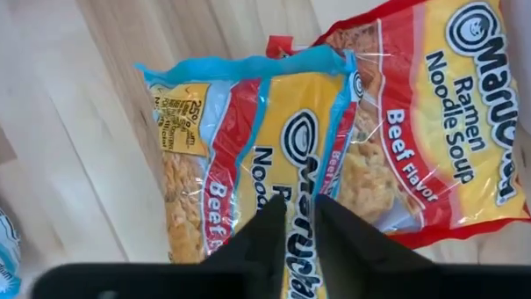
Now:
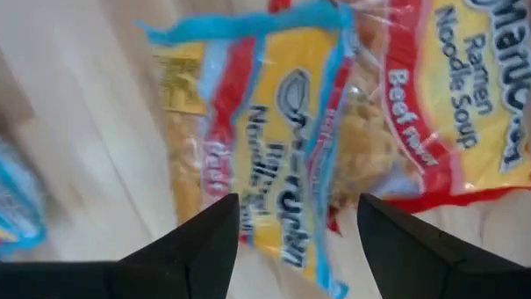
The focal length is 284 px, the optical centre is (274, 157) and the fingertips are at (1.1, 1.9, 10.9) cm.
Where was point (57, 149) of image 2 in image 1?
[38, 190]
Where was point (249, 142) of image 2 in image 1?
[255, 184]
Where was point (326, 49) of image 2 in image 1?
[332, 94]
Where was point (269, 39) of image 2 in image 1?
[275, 82]
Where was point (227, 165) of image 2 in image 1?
[230, 208]
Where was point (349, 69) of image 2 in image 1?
[355, 112]
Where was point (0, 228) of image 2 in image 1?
out of view
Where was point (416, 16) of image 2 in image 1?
[409, 60]
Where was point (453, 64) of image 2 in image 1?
[445, 104]
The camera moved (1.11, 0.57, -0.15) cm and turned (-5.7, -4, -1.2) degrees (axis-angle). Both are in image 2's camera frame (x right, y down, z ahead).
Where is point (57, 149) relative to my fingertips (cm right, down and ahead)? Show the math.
In image 1: (38, 190)
Lens distortion: small
Without the rotation = (38, 190) rotated by (5.7, 4, 1.2) degrees = (71, 156)
Parallax in x = 71 - 57 = 14 px
Pixels from centre = 71 - 274 = -203 px
Depth = (focal length · move right - pixels from centre · move ahead) / parallax = (284 · 1.11 - (-203) · (-0.15)) / 14 = (315.24 - 30.45) / 14 = 284.79 / 14 = 20.3 cm
Right of the camera ≈ -15.7 cm
Down from the camera ≈ -0.6 cm
From the fingertips = (right, down, depth) - fingertips = (-15.7, -0.6, 20.3) - (1.1, 1.9, 10.9) = (-16.8, -2.5, 9.4) cm
Would the fingertips close on that exact spot? no
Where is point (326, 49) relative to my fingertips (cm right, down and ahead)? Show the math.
In image 1: (332, 94)
Lens distortion: small
Without the rotation = (332, 94) rotated by (5.7, 4, 1.2) degrees = (357, 64)
Parallax in x = 357 - 326 = 31 px
Pixels from centre = 357 - 274 = 83 px
Depth = (focal length · move right - pixels from centre · move ahead) / parallax = (284 · 1.11 - 83 · (-0.15)) / 31 = (315.24 - (-12.45)) / 31 = 327.69 / 31 = 10.6 cm
Right of the camera = (x - centre x) · depth / focal length = (326 - 274) · 10.6 / 284 = 1.9 cm
Down from the camera = (y - centre y) · depth / focal length = (49 - 157) · 10.6 / 284 = -4.0 cm
From the fingertips = (right, down, depth) - fingertips = (1.9, -4.0, 10.6) - (1.1, 1.9, 10.9) = (0.8, -5.9, -0.3) cm
Would the fingertips close on that exact spot? no
